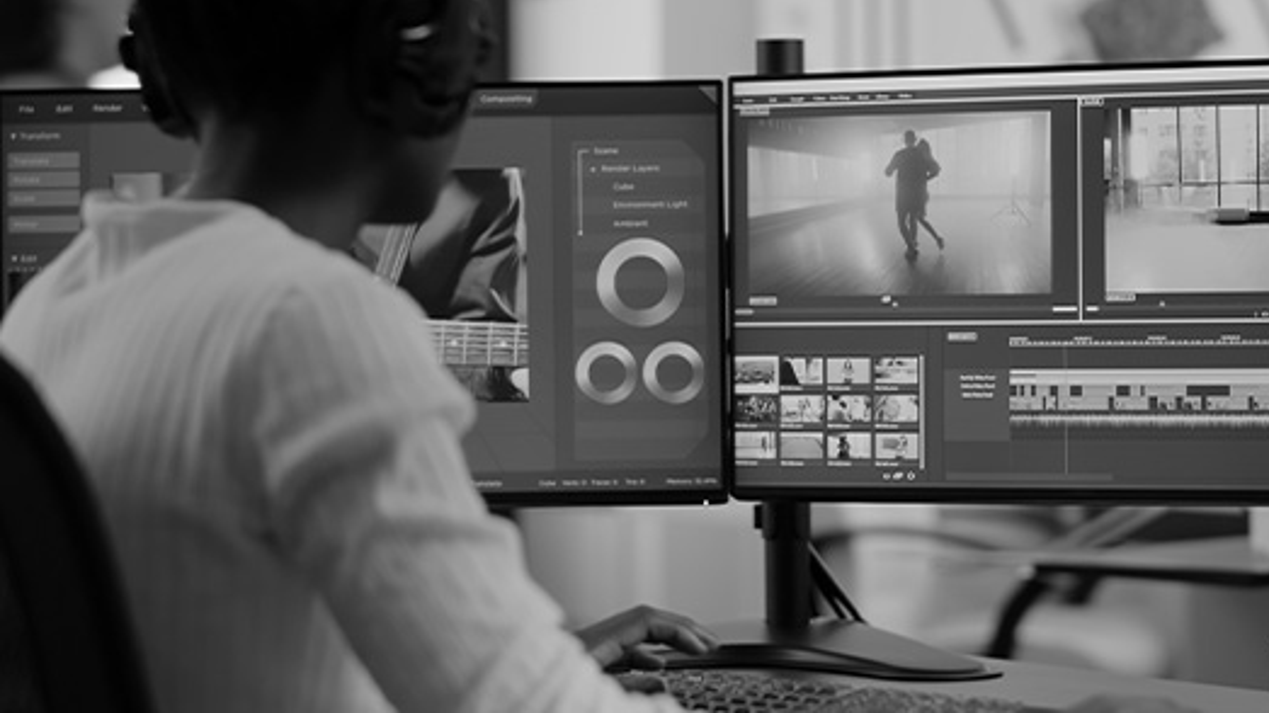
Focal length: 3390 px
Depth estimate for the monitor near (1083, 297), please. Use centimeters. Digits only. 246.5
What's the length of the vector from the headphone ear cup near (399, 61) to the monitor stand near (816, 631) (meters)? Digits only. 0.912
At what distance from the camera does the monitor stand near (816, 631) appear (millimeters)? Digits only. 2537
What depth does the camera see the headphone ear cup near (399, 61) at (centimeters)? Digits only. 173.8
